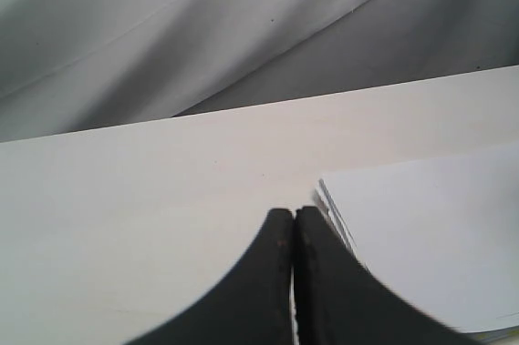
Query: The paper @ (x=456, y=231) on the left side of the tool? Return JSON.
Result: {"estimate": false}
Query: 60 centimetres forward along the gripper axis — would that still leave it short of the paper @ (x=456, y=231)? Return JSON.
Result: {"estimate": false}
